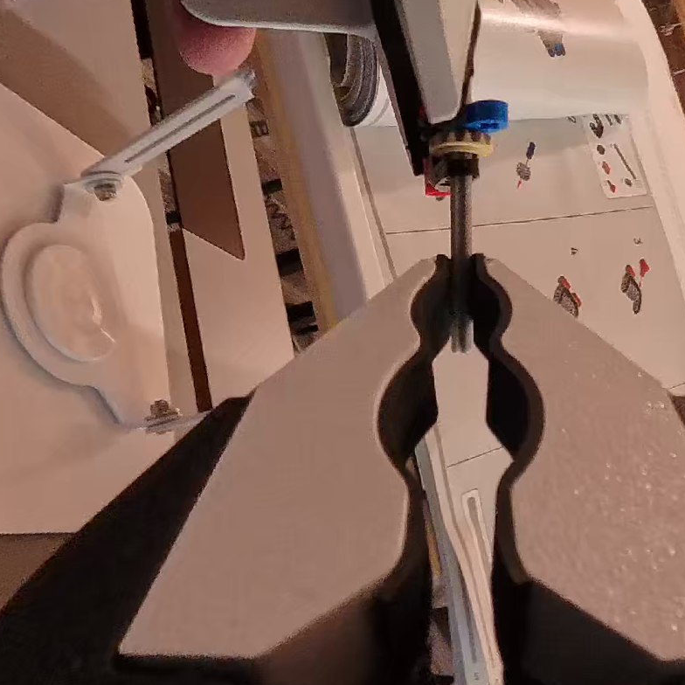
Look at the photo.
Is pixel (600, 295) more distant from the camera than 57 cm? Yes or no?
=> no
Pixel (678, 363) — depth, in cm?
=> 36.3 cm from the camera.
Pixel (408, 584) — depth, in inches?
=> Roughly 2.8 in from the viewpoint.
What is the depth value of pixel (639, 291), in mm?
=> Around 359 mm.
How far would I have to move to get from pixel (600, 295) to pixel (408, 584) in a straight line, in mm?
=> It's about 308 mm.
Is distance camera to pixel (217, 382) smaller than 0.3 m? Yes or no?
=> no
